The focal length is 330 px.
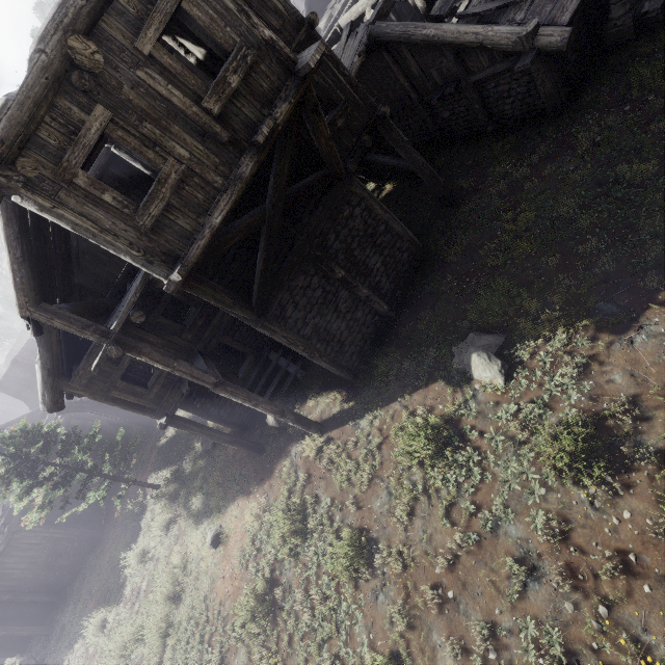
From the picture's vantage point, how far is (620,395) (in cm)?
617

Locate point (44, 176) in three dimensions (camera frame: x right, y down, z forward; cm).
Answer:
(-440, -239, 508)

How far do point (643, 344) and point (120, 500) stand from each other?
22.7 m

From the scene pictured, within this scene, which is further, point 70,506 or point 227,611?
point 70,506

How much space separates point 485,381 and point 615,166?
6568mm

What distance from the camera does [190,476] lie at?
17469 mm

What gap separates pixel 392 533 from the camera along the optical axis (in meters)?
8.27

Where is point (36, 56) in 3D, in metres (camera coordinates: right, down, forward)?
(-4.17, -3.90, 4.70)

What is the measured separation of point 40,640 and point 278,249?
30387 mm

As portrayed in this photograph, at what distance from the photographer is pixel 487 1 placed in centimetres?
1041

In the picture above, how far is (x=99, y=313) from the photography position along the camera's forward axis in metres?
9.59

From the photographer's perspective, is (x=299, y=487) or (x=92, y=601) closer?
(x=299, y=487)

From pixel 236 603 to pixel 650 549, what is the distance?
1109 cm

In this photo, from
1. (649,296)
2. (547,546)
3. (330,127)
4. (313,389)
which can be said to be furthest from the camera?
(313,389)

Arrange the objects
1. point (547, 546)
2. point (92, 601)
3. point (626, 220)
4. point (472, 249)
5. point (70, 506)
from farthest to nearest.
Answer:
point (70, 506)
point (92, 601)
point (472, 249)
point (626, 220)
point (547, 546)

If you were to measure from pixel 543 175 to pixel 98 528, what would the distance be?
31.7m

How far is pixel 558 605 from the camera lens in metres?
5.50

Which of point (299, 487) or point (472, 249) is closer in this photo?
point (472, 249)

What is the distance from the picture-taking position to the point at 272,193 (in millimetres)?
7508

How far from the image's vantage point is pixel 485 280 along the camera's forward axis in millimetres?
9633

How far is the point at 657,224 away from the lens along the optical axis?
711cm

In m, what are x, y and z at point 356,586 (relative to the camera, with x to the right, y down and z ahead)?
(0.61, 6.37, 8.34)

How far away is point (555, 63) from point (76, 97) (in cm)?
1280
